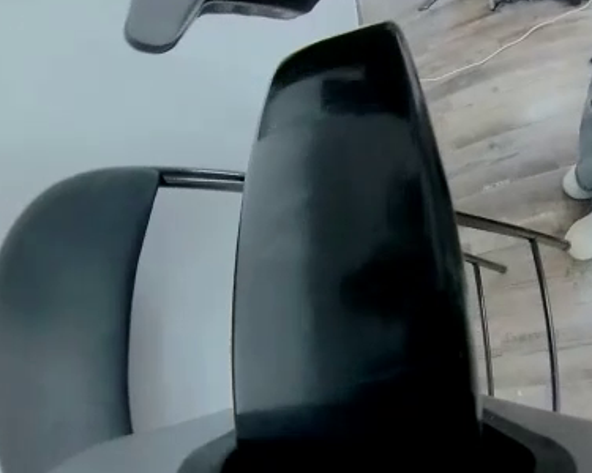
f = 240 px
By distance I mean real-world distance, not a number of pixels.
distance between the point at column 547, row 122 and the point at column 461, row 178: 14.3 inches
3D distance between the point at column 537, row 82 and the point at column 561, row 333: 35.2 inches
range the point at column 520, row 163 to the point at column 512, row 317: 19.7 inches
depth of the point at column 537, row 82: 20.6 inches
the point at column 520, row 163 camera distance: 20.9 inches
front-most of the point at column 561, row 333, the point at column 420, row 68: the point at column 561, row 333
